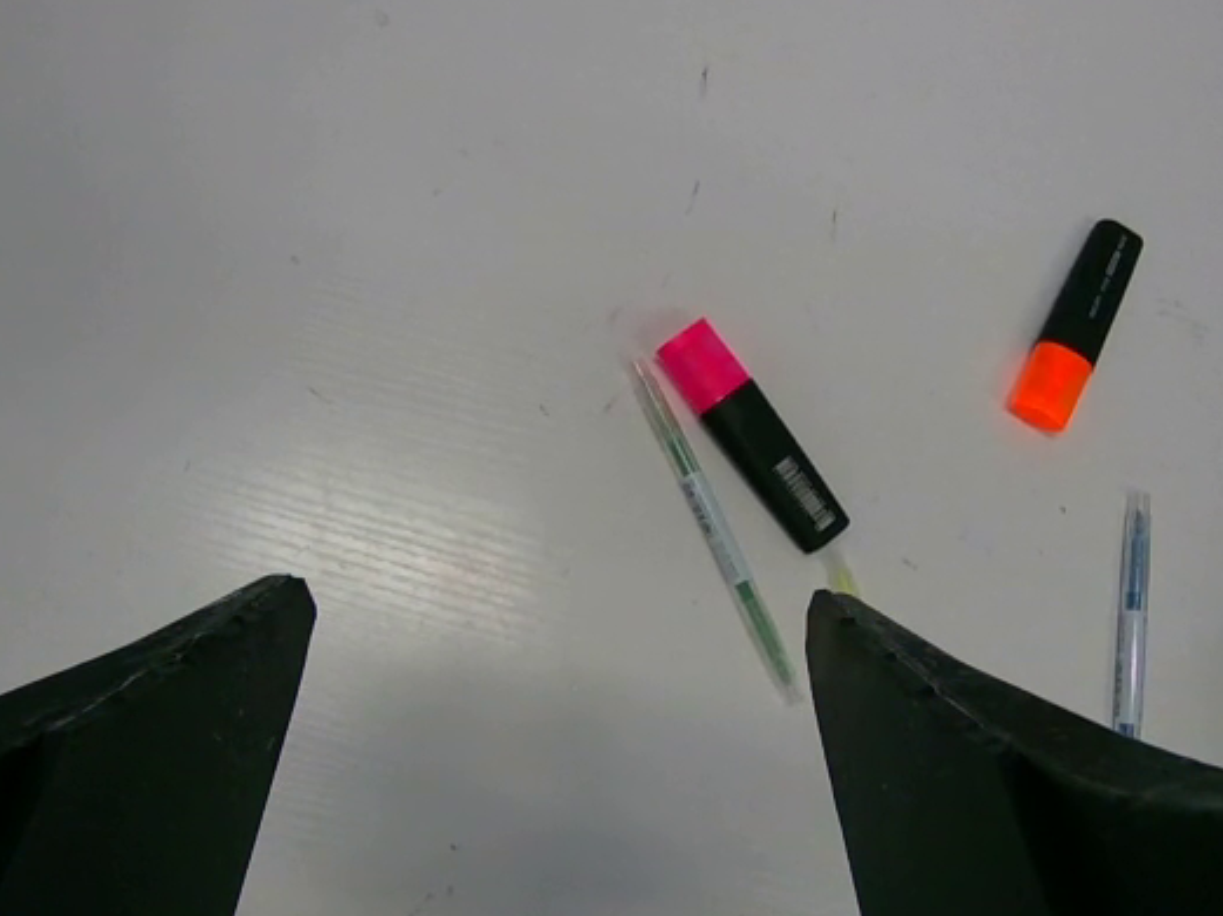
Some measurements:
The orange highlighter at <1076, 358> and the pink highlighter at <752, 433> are 152 millimetres apart.
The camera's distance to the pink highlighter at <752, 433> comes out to 368 millimetres.
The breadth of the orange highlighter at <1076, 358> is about 26 millimetres.
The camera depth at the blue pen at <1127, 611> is 397 millimetres.
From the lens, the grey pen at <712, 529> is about 372 millimetres away.
